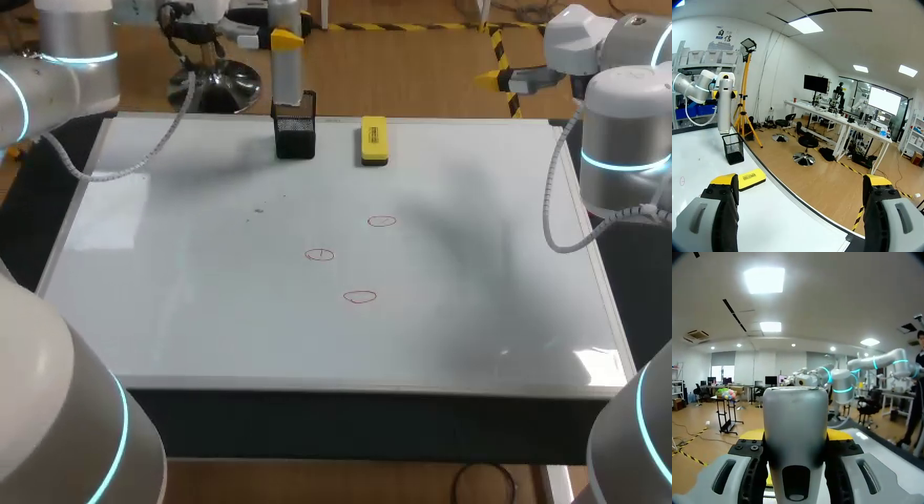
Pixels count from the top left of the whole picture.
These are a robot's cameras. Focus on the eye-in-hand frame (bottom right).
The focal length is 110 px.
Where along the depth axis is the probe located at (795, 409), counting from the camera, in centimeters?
The depth is 7.3 centimeters.

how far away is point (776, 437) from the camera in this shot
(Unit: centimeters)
Close to 7.3 centimeters.

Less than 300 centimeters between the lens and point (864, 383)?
Nope

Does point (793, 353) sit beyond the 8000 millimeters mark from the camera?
Nope

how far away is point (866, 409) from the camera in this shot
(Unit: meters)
2.098 meters.

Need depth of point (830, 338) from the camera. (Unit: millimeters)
Somewhere near 3832 millimeters.

